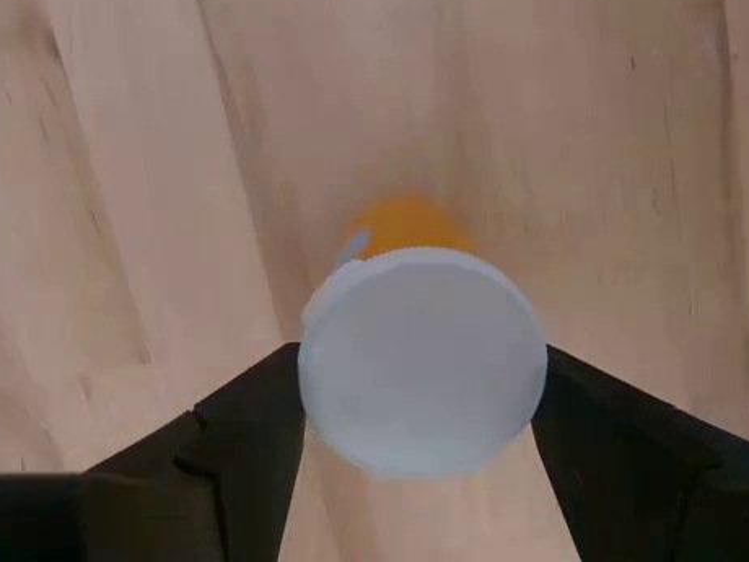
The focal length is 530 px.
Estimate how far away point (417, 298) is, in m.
0.090
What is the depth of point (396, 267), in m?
0.089
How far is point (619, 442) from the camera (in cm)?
7.2
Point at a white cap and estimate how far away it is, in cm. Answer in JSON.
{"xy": [424, 362], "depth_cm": 9.3}
